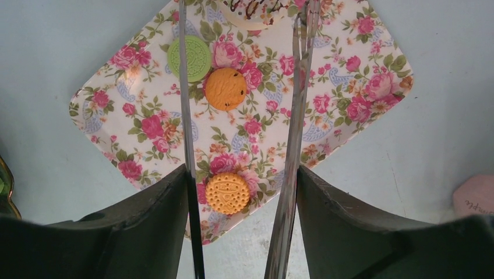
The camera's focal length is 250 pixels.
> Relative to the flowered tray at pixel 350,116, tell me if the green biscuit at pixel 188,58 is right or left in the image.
left
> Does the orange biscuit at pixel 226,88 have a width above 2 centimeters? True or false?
true
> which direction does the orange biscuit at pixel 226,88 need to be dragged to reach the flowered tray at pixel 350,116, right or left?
right
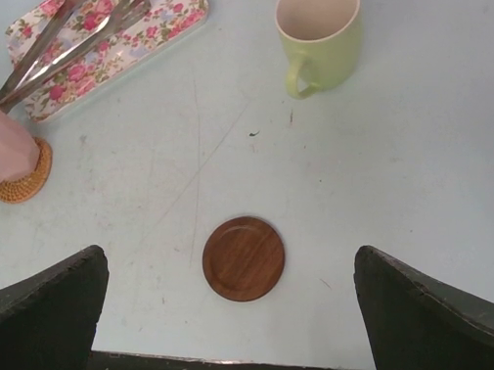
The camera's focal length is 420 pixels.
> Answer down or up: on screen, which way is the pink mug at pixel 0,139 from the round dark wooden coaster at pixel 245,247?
up
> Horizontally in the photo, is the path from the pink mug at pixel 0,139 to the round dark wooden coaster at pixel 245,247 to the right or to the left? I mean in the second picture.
right
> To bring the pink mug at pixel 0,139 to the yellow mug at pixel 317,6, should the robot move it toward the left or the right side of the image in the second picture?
right
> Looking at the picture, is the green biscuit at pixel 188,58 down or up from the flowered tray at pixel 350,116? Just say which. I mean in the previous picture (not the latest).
up
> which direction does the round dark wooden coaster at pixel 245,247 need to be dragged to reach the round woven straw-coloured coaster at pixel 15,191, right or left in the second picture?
left
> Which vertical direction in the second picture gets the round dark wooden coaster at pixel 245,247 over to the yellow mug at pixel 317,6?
up
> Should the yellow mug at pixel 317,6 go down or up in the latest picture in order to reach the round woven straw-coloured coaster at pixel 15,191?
down
